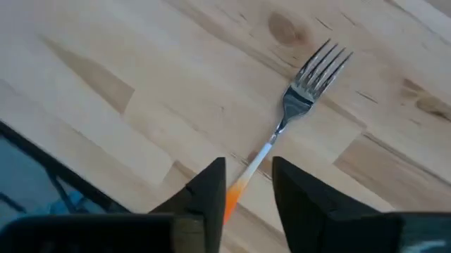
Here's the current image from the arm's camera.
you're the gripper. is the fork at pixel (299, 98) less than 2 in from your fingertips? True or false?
False.

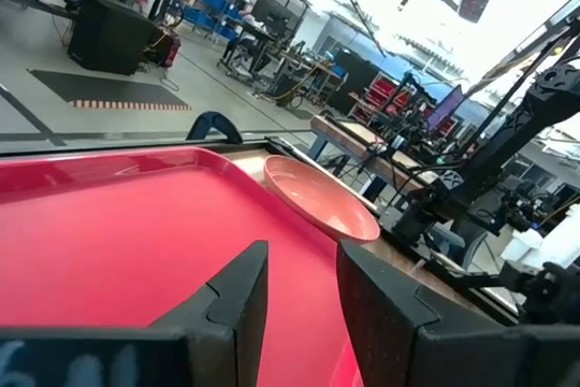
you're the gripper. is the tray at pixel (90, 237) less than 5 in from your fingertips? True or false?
False.

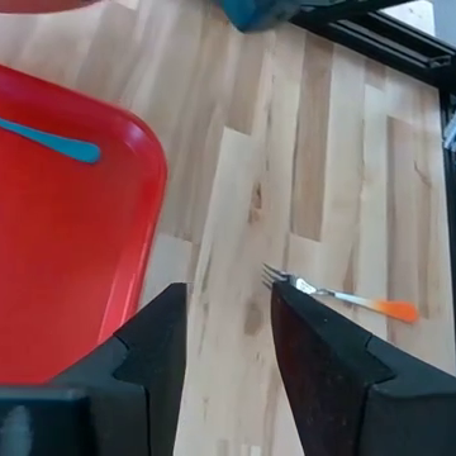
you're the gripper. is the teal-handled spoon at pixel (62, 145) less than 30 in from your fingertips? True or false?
True.

